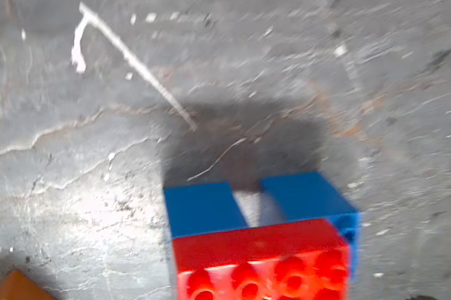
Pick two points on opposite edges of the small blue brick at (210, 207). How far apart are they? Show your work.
Real span ≈ 3.0 cm
Opposite edges: (167, 213), (237, 204)
Apparent span = √((237 - 167)² + (213 - 204)²) = 71 px
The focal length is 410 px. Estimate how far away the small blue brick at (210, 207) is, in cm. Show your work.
Distance from the camera = focal length · real span / apparent span = 410 · 3.0 / 71 = 17.3 cm
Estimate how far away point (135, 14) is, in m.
0.17
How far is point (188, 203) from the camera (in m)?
0.18
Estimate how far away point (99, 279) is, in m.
0.19
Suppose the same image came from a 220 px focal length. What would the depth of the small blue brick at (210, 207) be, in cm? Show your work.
Distance from the camera = focal length · real span / apparent span = 220 · 3.0 / 71 = 9.3 cm
